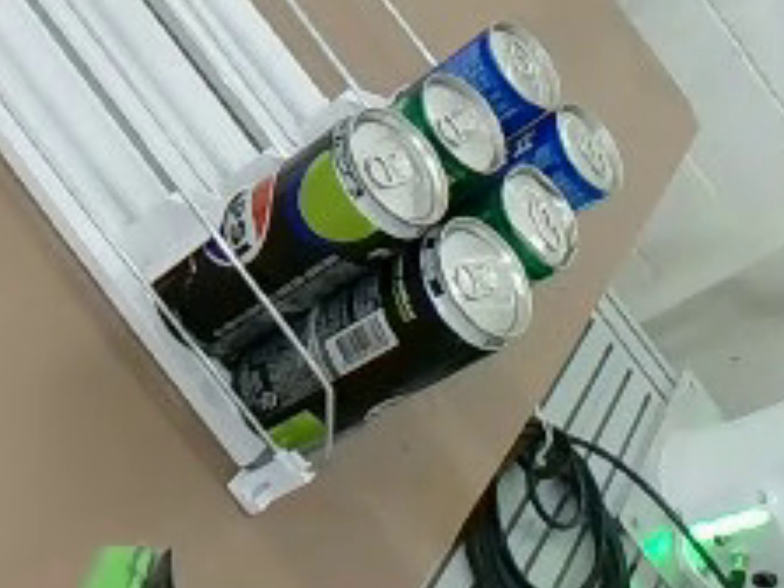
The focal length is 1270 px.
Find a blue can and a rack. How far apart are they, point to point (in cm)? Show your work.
Blue can: at (565, 145), depth ≈ 61.1 cm
Rack: at (131, 82), depth ≈ 62.5 cm
Difference in the image plane ≈ 21.6 cm
Depth difference = 62.5 - 61.1 = 1.4 cm
Straight-line distance = sqrt(difference in the image plane^2 + depth difference^2) = sqrt(21.6^2 + 1.4^2) = 21.6 cm
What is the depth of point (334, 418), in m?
0.537
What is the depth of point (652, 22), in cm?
205.7
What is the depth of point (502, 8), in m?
0.945
